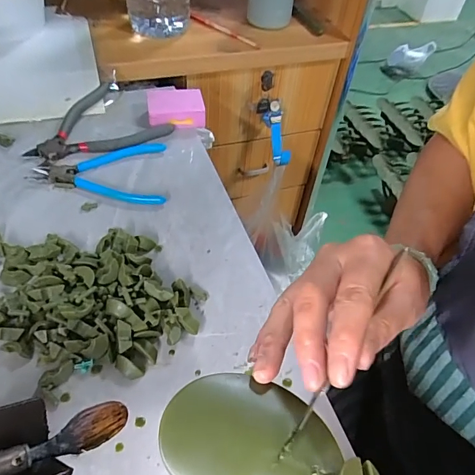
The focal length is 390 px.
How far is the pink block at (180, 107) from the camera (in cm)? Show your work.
Endpoints: (147, 106), (205, 109)
Physical size ~ 7.8 cm
Apparent size = sqrt((205 - 147)**2 + (109 - 106)**2) = 58 px
Depth = focal length * physical size / apparent size = 390 * 7.8 / 58 = 52.4 cm
